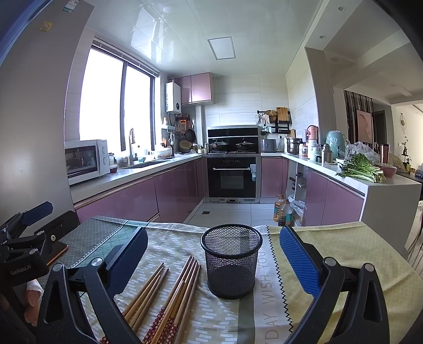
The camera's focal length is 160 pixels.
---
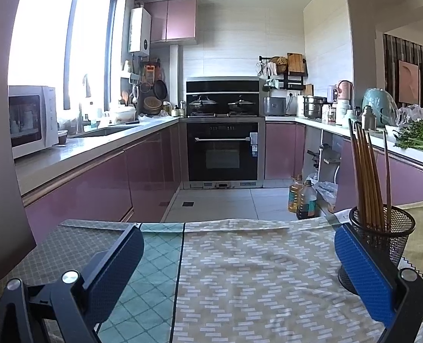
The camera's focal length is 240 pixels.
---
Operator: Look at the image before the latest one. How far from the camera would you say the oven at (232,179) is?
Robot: About 8.2 feet.
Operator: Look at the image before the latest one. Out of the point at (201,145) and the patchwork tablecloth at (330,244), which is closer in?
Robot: The patchwork tablecloth at (330,244).
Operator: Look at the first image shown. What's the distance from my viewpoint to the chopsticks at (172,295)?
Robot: About 0.7 feet.
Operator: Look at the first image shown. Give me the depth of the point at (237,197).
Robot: About 8.4 feet.
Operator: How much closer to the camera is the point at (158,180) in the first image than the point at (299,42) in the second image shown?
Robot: 4.2 feet.
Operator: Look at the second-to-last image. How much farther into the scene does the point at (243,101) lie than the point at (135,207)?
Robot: About 5.5 feet.
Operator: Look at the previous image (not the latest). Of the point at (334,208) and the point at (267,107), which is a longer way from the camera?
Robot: The point at (267,107).
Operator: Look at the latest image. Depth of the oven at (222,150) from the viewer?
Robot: About 8.2 feet.
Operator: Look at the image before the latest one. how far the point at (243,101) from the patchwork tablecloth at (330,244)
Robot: About 9.5 feet.
